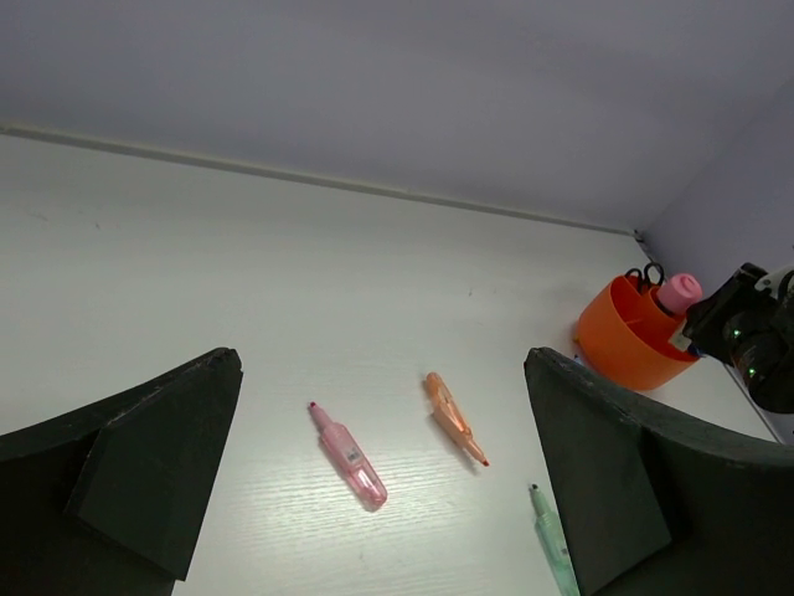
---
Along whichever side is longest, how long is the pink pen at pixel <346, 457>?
~11.8cm
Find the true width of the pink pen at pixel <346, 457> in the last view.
~3.0cm
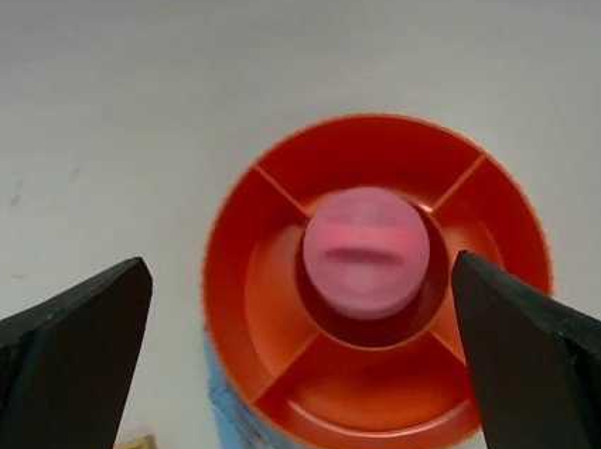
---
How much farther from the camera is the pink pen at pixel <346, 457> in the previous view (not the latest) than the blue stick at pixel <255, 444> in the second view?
14.7cm
